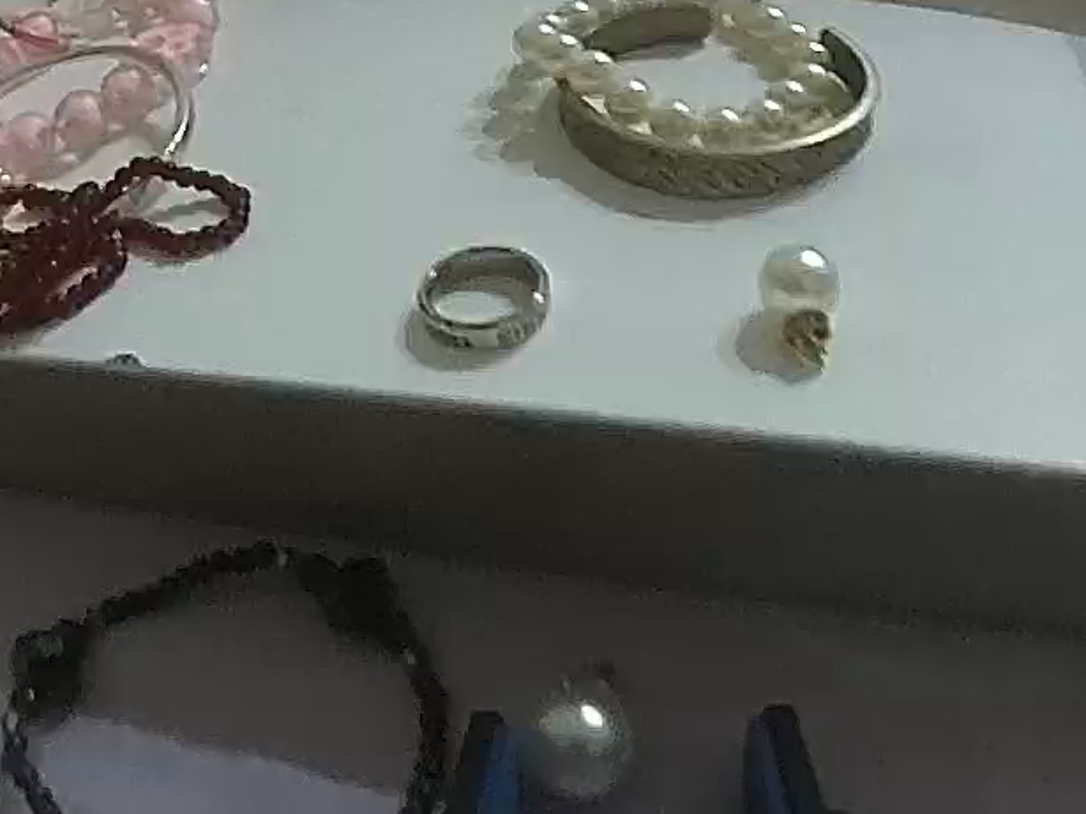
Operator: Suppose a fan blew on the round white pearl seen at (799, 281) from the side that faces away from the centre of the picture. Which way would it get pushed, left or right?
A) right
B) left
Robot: B
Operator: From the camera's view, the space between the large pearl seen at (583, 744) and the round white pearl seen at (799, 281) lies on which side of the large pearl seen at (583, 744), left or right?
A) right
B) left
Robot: A
